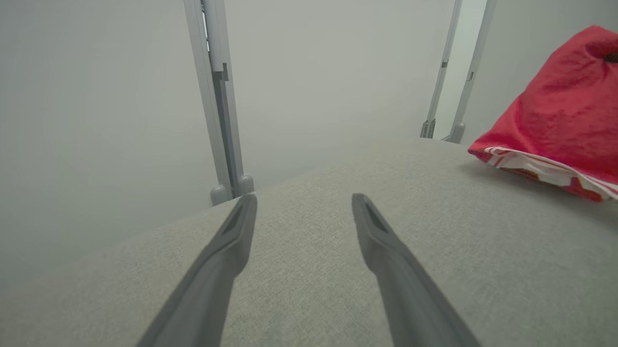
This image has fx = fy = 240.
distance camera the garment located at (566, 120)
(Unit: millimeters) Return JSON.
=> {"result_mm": 269}
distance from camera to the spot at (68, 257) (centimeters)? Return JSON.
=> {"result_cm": 39.5}
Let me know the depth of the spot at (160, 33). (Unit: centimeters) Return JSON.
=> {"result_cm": 40.9}
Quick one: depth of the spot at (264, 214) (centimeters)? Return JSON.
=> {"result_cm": 26.8}
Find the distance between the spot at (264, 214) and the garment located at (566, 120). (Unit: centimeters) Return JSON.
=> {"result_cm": 37.0}
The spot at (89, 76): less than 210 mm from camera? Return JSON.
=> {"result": false}
